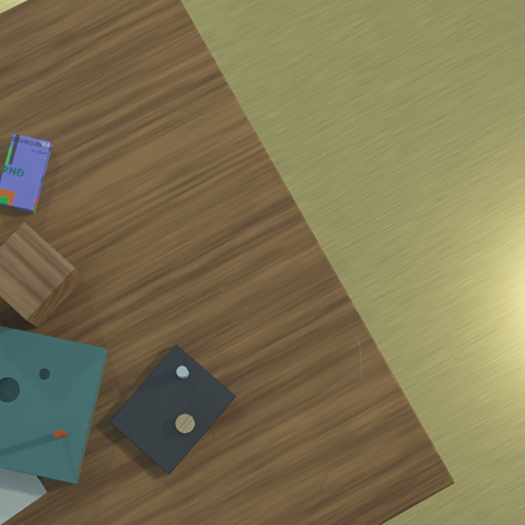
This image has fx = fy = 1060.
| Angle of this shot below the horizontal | 80° |
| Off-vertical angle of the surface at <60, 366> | 90° |
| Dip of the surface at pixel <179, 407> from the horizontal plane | 0° |
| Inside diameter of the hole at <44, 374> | 0.4 in |
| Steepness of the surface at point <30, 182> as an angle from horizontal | 0° |
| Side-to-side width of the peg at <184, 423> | 0.6 in |
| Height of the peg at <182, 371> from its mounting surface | 1.0 in |
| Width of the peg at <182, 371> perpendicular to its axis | 0.3 in |
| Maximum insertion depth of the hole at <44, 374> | 0.3 in |
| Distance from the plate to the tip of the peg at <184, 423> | 0.3 in |
